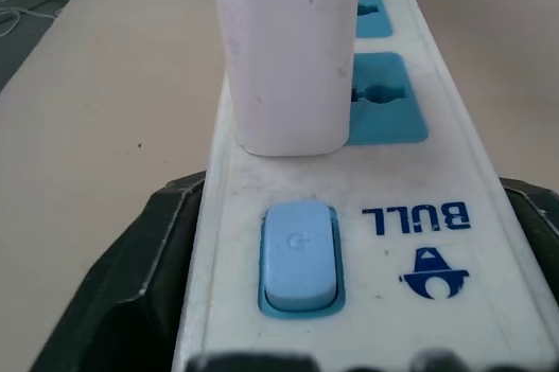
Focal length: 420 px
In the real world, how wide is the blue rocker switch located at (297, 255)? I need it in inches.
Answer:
About 0.4 in across.
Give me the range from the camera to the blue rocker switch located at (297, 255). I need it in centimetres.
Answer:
Its depth is about 6.5 cm.
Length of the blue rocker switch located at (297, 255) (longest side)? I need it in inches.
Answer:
I make the blue rocker switch located at (297, 255) about 0.7 in.
